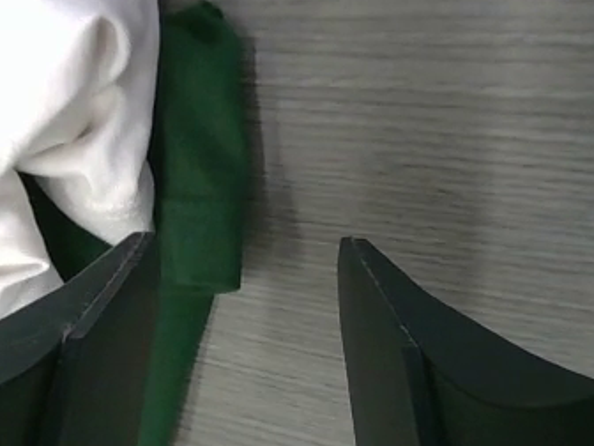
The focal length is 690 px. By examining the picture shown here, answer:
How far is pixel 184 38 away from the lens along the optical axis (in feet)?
0.641

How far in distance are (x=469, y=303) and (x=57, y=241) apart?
0.409 feet

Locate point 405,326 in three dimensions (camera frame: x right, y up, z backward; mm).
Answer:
(14, -14, -95)

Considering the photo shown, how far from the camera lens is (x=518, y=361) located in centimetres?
8.4

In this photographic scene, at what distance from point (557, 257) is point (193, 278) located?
0.097 metres

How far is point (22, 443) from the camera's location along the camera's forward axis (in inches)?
2.58

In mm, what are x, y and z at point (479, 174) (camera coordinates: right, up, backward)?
(49, 13, -187)

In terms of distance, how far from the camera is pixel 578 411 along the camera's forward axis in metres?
0.045

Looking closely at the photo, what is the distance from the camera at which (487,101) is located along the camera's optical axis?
18.5 cm

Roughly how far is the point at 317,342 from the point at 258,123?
0.067 m

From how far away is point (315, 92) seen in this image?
0.200 metres

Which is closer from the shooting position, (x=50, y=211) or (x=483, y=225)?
(x=483, y=225)

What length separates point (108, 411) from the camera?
0.335 feet

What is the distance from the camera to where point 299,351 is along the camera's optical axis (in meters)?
0.209

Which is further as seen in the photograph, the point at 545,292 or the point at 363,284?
the point at 545,292

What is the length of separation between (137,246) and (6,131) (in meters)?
0.050

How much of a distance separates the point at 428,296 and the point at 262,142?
0.109 metres

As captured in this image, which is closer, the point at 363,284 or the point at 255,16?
the point at 363,284

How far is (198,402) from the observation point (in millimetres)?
221

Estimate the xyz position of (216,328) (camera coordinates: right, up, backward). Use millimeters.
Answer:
(-25, -32, -217)

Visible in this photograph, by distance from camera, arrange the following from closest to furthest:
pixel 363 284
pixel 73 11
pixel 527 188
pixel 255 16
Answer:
pixel 363 284
pixel 73 11
pixel 527 188
pixel 255 16

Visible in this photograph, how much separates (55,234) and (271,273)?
6.9cm

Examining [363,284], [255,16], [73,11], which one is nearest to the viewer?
[363,284]
